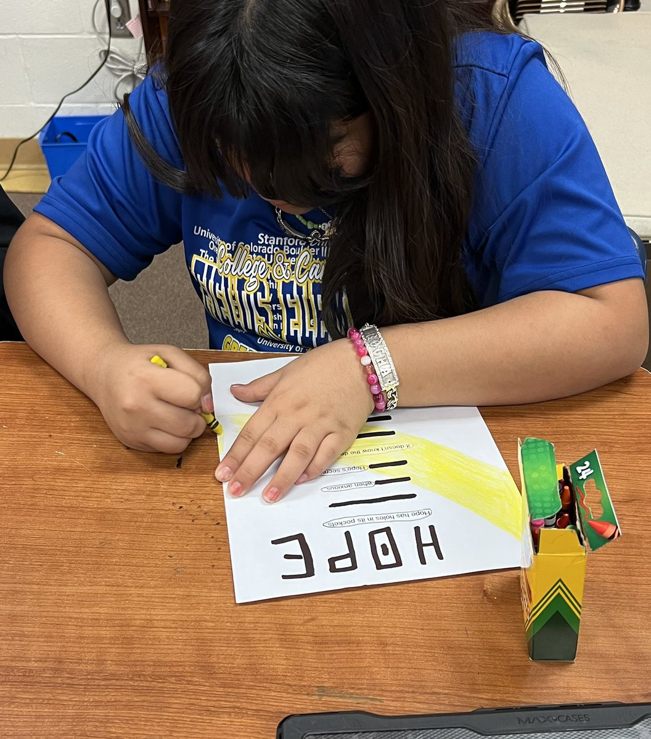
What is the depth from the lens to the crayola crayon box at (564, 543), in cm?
45.5
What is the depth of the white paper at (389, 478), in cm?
59.9
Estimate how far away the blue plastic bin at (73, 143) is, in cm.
241.8
